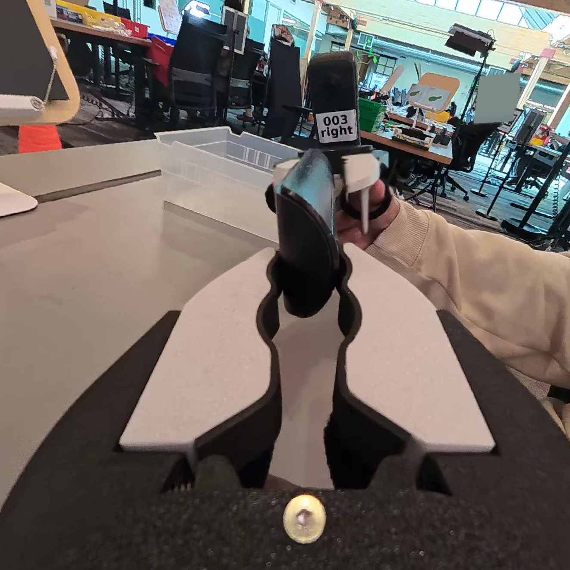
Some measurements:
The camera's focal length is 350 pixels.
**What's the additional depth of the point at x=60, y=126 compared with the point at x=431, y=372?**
About 2.978 m.

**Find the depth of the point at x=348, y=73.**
About 0.302 m.

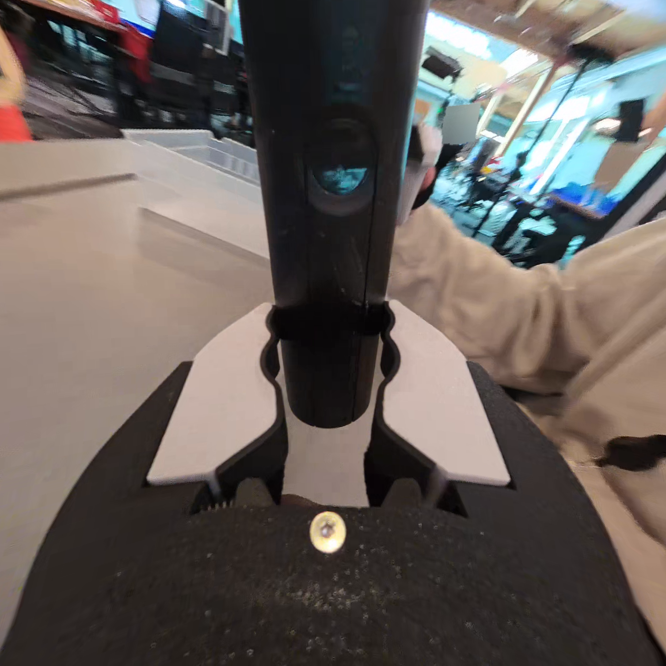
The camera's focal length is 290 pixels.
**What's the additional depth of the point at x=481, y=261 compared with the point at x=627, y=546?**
About 0.125 m.

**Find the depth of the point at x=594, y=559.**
About 0.050 m.

